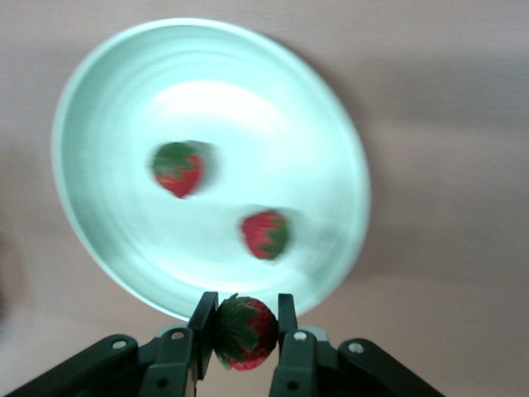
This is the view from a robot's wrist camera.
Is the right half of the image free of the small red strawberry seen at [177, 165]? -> Yes
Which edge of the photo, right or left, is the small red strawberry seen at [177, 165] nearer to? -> Left
